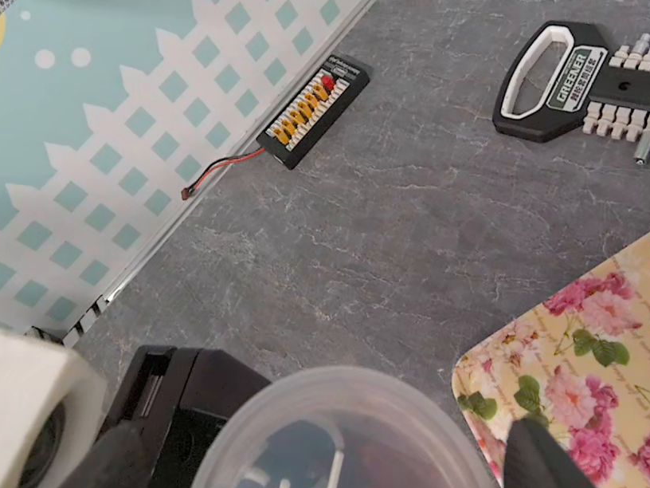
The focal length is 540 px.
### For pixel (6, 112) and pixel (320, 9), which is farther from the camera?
Pixel (320, 9) is further away.

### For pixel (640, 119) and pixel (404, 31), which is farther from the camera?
Pixel (404, 31) is further away.

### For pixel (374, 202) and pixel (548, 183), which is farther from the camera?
Pixel (374, 202) is further away.

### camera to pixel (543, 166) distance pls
That's 486 millimeters.

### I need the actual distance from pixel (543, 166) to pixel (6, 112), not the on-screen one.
Straight line: 565 millimeters.

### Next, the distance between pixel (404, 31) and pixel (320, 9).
Looks like 174 millimeters.

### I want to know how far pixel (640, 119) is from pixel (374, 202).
Best guess: 248 millimeters.

